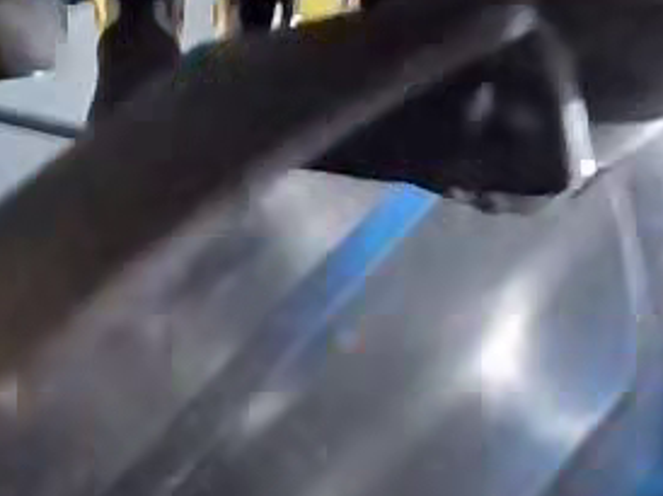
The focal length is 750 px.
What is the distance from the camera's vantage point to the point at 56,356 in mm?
59

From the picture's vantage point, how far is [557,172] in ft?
0.277

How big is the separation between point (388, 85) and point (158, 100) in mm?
23

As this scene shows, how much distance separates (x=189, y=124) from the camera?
0.232ft

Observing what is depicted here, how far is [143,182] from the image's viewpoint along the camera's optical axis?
6.7cm

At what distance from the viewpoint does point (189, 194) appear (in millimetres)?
66

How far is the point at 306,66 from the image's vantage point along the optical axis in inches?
2.85

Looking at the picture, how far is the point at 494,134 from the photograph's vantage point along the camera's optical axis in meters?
0.082

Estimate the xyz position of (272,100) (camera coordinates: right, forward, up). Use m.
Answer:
(-0.006, 0.070, 0.014)

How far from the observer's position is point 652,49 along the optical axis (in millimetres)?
70

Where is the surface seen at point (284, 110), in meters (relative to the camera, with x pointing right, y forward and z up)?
(-0.004, 0.070, 0.013)

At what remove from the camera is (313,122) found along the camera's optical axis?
0.069 m

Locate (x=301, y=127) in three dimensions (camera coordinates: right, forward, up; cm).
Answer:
(-0.3, 6.9, 1.1)
